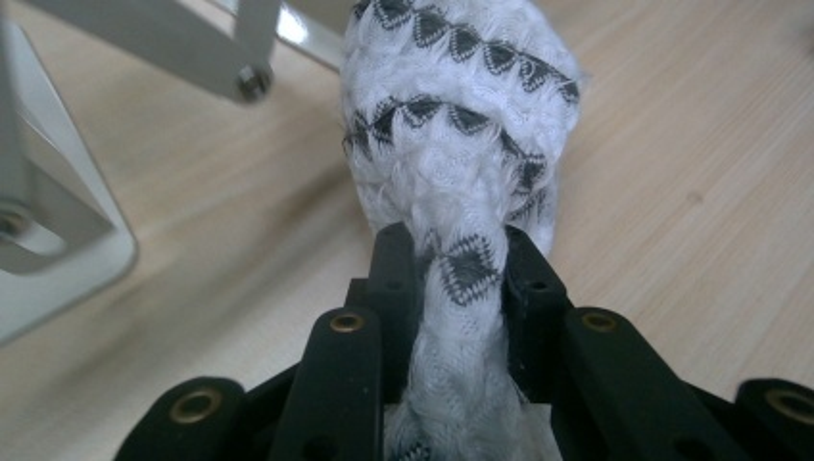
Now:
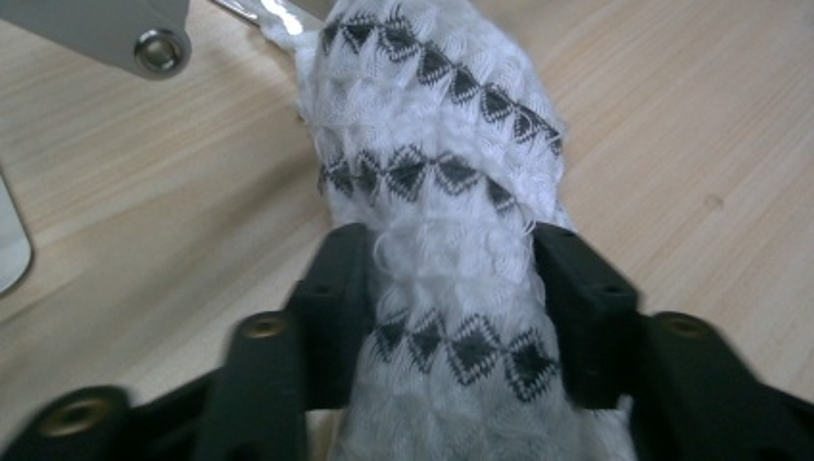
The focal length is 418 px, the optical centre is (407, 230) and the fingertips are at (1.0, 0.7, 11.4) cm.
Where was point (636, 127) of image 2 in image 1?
[629, 135]
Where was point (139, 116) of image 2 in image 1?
[208, 130]
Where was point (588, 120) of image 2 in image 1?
[588, 129]
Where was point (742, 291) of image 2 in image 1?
[717, 272]
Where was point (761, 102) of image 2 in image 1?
[737, 111]
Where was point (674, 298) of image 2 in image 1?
[660, 279]
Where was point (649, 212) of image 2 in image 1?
[640, 207]
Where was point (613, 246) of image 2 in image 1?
[609, 236]
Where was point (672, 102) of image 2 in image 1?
[660, 113]
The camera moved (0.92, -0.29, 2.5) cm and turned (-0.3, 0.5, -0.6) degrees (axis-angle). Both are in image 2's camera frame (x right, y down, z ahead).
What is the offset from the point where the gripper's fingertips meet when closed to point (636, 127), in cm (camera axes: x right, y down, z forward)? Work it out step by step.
Same point in image 1: (629, 135)
Lens distortion: small, but the point shifts too little to triangulate reliably
Depth ≈ 14.6 cm
Right of the camera = (x - centre x) · depth / focal length = (636 - 407) · 14.6 / 418 = 8.0 cm
Down from the camera = (y - centre y) · depth / focal length = (127 - 230) · 14.6 / 418 = -3.6 cm
From the fingertips = (right, down, depth) - fingertips = (8.0, -3.6, 14.6) - (1.0, 0.7, 11.4) = (7.0, -4.3, 3.2) cm
Would the fingertips close on that exact spot? no
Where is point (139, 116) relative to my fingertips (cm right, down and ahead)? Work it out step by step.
Same point in image 1: (208, 130)
Lens distortion: small
Corrected for the turn = (208, 130) rotated by (0.3, -0.5, 0.6) degrees = (204, 125)
Disparity in x = 204 - 139 = 65 px
Pixels from centre = 204 - 407 = -203 px
Depth = (focal length · move right - pixels from centre · move ahead) / disparity = (418 · 0.92 - (-203) · 2.5) / 65 = (384.56 - (-507.5)) / 65 = 892.06 / 65 = 13.7 cm
Right of the camera = (x - centre x) · depth / focal length = (139 - 407) · 13.7 / 418 = -8.8 cm
Down from the camera = (y - centre y) · depth / focal length = (116 - 230) · 13.7 / 418 = -3.7 cm
From the fingertips = (right, down, depth) - fingertips = (-8.8, -3.7, 13.7) - (1.0, 0.7, 11.4) = (-9.8, -4.4, 2.3) cm
Would the fingertips close on that exact spot? no
